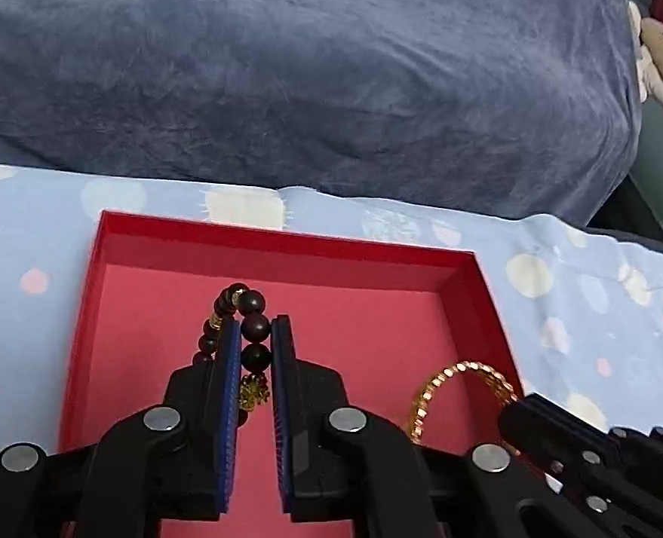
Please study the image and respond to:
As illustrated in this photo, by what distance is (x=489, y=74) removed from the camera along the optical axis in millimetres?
812

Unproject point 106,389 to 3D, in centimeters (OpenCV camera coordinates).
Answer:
(-11.4, 6.7, 21.7)

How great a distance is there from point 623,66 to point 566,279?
1.035m

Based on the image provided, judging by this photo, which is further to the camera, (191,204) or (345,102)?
(345,102)

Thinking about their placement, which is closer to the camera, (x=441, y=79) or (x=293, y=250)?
(x=293, y=250)

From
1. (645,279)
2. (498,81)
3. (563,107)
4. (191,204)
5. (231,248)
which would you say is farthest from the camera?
(563,107)

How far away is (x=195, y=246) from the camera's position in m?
0.258

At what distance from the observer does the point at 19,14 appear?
0.488 metres

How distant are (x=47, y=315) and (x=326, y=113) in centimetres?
59.8

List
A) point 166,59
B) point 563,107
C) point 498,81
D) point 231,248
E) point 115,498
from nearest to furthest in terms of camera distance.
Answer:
point 115,498
point 231,248
point 166,59
point 498,81
point 563,107

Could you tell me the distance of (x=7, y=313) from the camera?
0.714ft

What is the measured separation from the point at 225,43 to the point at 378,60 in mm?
257

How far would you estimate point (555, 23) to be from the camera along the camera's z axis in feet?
3.283

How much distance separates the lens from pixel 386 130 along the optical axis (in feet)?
2.582

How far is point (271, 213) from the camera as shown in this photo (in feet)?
1.104

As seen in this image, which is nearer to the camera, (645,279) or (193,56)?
(645,279)

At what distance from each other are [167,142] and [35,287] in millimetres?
520

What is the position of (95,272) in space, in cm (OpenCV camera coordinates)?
(-12.2, 0.4, 22.0)

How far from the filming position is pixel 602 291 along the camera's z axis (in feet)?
1.402

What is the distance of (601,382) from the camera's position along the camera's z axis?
35.0 centimetres

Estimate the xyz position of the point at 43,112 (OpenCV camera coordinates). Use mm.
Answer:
(-440, -235, 584)

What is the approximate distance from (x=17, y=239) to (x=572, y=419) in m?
0.317

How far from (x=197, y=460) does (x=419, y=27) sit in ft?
2.992
